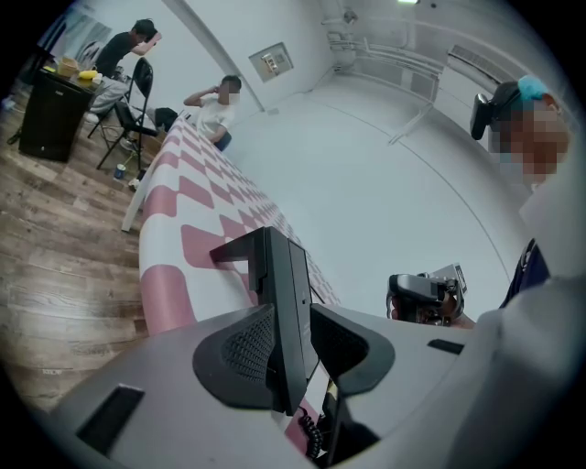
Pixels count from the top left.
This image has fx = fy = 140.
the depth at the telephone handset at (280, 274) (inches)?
~5.3 in
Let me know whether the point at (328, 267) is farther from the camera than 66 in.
No
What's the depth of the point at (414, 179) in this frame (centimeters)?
~88.1 cm
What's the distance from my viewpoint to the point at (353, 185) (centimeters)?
~106.1 cm
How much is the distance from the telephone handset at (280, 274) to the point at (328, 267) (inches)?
~36.1 in
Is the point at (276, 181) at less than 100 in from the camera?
Yes
